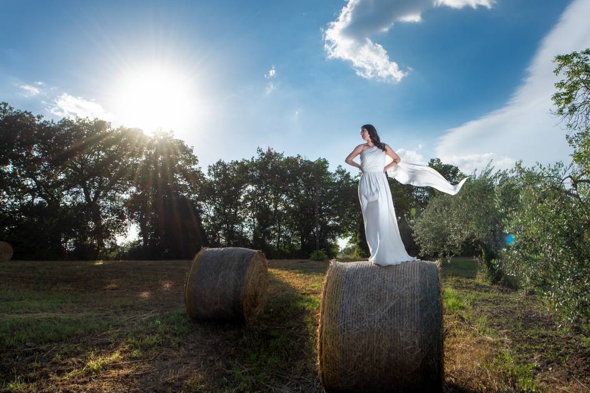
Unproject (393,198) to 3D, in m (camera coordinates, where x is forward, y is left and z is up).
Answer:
(34.15, -9.30, -0.21)

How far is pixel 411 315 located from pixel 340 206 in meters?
29.8

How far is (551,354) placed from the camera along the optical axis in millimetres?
5733

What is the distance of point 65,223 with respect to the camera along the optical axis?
89.9 ft

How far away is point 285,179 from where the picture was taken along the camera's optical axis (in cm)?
3501

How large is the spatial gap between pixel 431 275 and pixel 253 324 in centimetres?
433

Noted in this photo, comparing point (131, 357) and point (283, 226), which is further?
point (283, 226)

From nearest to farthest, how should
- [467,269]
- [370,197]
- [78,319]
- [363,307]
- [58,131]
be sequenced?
1. [363,307]
2. [370,197]
3. [78,319]
4. [467,269]
5. [58,131]

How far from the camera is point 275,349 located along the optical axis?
6.03 m

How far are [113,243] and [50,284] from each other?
18.8 m

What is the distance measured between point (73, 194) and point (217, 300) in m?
27.3

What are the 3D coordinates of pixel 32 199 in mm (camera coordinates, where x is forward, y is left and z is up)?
(27362, 19796, -262)

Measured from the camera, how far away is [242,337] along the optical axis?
6690 mm

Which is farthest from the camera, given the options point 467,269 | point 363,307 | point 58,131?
point 58,131

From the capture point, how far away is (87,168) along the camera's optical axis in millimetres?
29198

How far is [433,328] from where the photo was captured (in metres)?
4.27

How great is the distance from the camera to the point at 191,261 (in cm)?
2436

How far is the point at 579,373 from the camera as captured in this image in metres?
5.07

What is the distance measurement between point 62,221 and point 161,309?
23.1 metres

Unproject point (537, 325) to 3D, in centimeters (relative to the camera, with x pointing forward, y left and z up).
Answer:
(727, -486, -258)

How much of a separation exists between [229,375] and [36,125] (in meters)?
30.7

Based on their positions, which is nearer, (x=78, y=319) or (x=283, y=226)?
(x=78, y=319)
